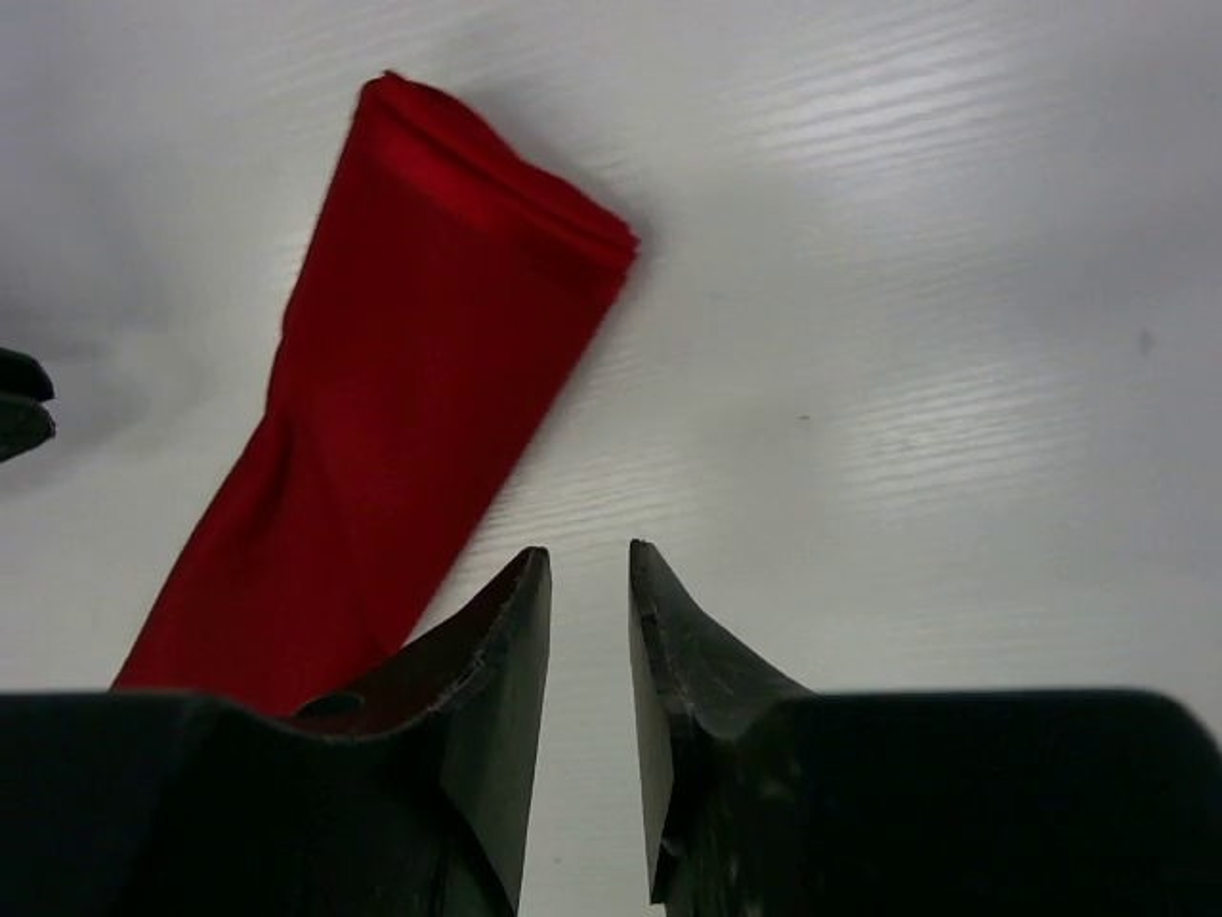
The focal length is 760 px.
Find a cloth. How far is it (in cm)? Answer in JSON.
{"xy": [461, 277], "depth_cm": 20.4}
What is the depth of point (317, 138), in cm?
21.8
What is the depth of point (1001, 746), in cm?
3.2
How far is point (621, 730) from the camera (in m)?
0.271
